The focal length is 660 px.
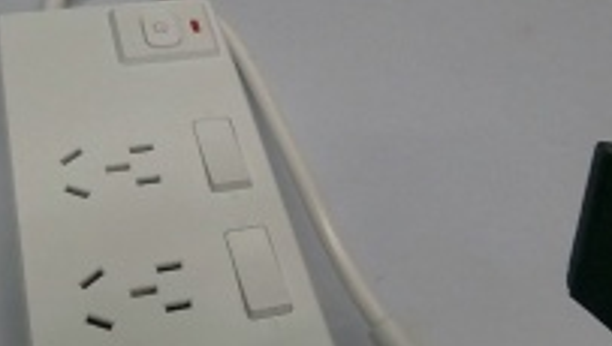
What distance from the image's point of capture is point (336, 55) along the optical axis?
292 mm

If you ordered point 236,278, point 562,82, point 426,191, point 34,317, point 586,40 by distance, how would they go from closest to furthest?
point 34,317 < point 236,278 < point 426,191 < point 562,82 < point 586,40

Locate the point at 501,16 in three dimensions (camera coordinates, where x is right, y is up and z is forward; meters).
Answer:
(0.093, 0.076, 0.330)

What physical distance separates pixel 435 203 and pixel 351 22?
9.6 centimetres

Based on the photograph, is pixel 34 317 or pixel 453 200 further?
pixel 453 200

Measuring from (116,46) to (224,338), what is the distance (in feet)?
0.38

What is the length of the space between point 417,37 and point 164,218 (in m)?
0.16

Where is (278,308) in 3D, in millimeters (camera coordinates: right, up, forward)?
(-9, -40, 195)

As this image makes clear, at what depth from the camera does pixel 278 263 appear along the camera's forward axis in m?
0.20

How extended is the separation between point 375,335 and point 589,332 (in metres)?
0.09

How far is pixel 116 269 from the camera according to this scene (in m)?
0.19

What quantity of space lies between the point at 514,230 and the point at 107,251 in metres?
0.16

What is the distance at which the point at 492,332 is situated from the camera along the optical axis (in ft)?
0.78

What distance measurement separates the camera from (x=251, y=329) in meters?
0.19

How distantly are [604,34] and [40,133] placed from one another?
0.27 m

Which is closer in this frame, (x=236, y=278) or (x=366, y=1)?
(x=236, y=278)

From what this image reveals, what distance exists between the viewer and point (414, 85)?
29.3 cm

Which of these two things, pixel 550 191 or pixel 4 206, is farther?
pixel 550 191

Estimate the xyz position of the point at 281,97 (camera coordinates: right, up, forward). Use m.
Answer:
(-0.011, 0.031, 0.272)

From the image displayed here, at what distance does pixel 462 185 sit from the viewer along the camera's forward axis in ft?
0.89

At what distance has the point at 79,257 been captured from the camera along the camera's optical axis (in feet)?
0.62

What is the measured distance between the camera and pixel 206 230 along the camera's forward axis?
204 millimetres

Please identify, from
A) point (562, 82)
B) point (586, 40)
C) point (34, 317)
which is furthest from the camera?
point (586, 40)
